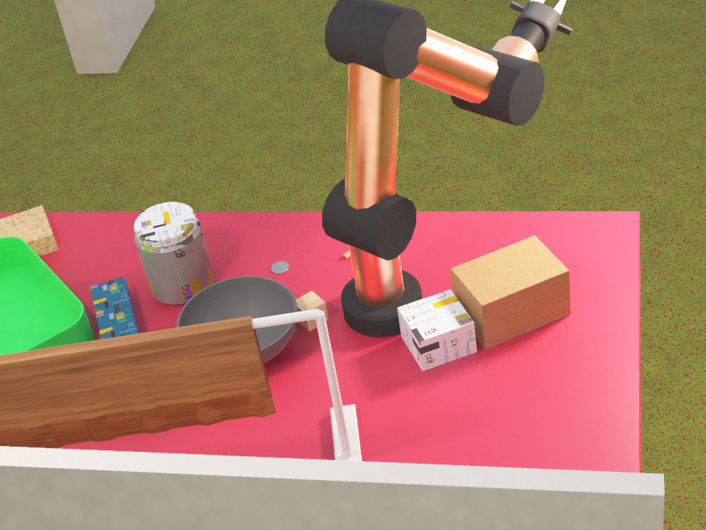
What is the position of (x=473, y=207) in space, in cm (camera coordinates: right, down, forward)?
(29.0, -13.9, 302.7)

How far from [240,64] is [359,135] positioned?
2.327 meters

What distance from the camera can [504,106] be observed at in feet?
4.876

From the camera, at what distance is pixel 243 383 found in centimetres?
133.0

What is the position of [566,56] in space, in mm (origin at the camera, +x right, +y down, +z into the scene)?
(596, -582, 3502)

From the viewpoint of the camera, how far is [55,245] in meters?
1.817

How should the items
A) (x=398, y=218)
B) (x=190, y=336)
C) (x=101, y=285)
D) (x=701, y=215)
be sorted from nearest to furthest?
(x=190, y=336), (x=398, y=218), (x=101, y=285), (x=701, y=215)

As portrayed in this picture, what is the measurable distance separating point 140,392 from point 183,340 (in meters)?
0.084

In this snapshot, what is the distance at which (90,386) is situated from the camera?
1315 mm

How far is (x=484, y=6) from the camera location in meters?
3.781

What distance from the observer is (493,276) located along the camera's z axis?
1.539 metres

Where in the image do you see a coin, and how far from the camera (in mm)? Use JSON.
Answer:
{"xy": [279, 267], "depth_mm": 1722}

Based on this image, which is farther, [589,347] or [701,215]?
[701,215]

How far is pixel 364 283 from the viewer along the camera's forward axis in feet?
5.129

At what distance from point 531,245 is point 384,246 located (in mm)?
202

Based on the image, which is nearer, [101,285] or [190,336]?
[190,336]

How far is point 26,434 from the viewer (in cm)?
138.1

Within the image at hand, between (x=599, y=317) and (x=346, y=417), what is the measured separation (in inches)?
13.65
